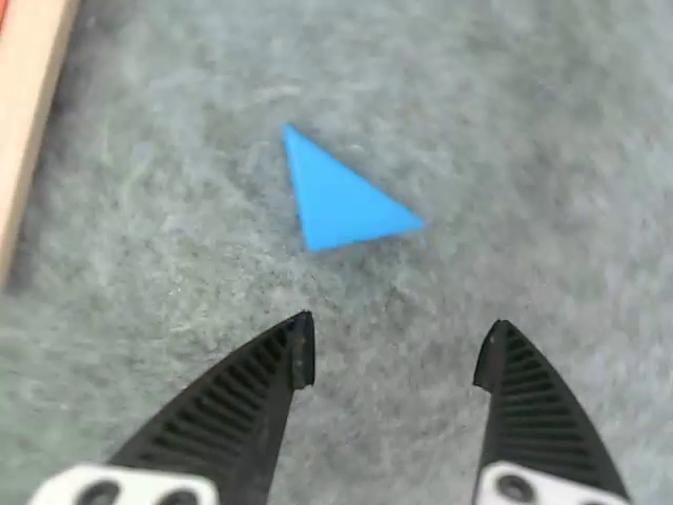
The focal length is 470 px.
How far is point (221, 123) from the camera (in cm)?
12.4
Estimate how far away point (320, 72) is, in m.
0.127
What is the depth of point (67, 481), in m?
0.069
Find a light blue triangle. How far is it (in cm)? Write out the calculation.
Pixel: (337, 201)
Edge pixels: (305, 242), (355, 173)
Size in pixels = sqrt((355 - 305)^2 + (242 - 173)^2) = 85 px
True size ≈ 2.3 cm
Distance from the camera = focal length * true size / size in pixels = 470 * 2.3 / 85 = 12.7 cm
